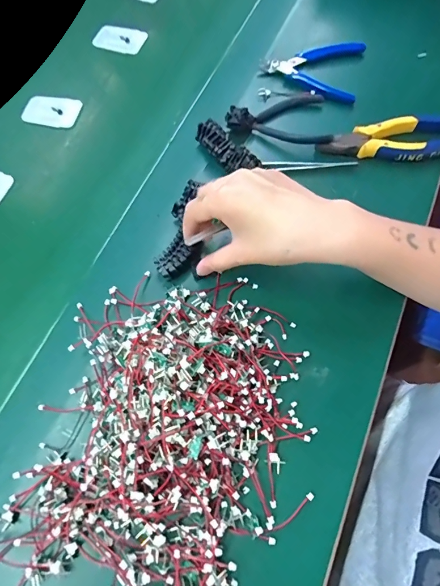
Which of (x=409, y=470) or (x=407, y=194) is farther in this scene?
(x=407, y=194)

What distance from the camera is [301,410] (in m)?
0.311

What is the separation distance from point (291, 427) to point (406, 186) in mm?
304

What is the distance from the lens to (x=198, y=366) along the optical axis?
0.897 feet

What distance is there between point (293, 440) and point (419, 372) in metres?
0.749

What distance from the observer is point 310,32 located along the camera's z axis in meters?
0.544

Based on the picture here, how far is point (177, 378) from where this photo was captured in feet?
0.901

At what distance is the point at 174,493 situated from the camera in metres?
0.272

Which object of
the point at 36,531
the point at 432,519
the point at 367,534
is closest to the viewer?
the point at 432,519

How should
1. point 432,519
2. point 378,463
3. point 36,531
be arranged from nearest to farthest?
point 432,519 → point 36,531 → point 378,463

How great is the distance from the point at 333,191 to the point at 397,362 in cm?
76.2

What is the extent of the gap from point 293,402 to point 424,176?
30.3 cm

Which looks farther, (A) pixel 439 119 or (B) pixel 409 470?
(A) pixel 439 119

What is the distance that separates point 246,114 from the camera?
1.339ft

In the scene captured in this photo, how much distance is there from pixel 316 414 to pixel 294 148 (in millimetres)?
290

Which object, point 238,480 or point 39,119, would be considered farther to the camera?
point 39,119

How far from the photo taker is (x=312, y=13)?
0.535 m

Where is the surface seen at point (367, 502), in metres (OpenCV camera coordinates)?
(0.152, 0.216, 0.373)

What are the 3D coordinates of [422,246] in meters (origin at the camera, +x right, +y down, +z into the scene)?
(0.160, -0.036, 0.286)

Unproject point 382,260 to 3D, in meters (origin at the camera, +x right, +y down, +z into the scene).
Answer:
(0.129, -0.026, 0.289)

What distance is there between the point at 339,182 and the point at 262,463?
0.999ft

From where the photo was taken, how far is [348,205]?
287 millimetres

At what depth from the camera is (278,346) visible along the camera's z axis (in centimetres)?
32.7
